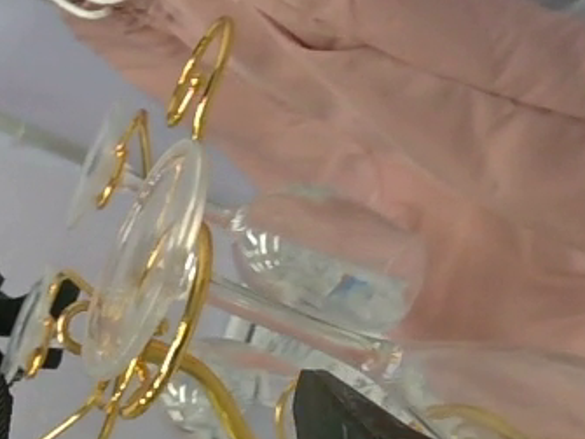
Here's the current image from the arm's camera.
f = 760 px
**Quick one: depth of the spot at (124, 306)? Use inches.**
8.6 in

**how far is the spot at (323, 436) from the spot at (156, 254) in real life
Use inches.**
3.8 in

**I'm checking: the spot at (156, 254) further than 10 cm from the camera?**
Yes

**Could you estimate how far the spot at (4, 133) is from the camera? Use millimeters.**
856 mm

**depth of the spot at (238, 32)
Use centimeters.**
38.4 cm

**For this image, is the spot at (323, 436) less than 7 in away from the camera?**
Yes

